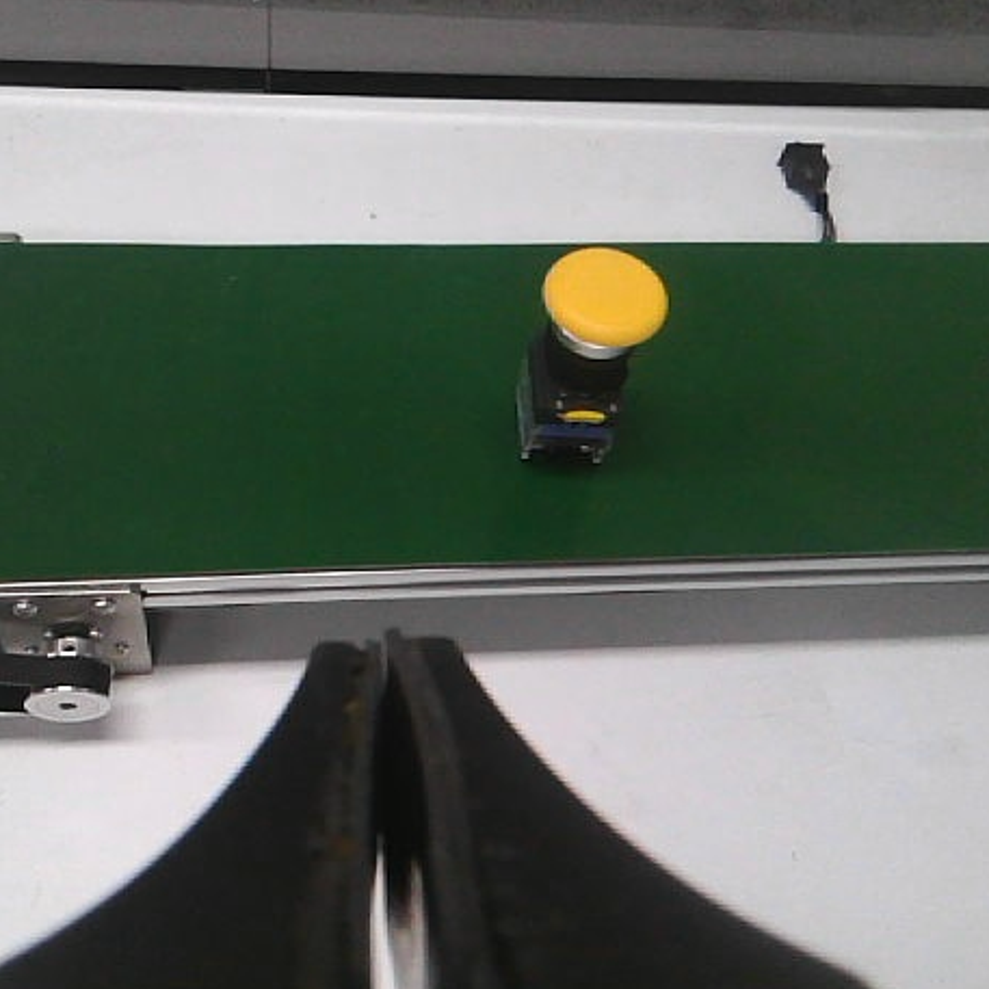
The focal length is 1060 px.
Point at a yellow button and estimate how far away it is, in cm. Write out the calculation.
Position in the image: (604, 297)
Edges: (544, 297), (665, 297)
Size in the image = 665 - 544 = 121 px
Real size ~ 3.7 cm
Depth = focal length * real size / size in the image = 1060 * 3.7 / 121 = 32.4 cm
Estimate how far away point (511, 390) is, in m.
0.393
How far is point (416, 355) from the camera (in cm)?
39.9
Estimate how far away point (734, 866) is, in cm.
37.4
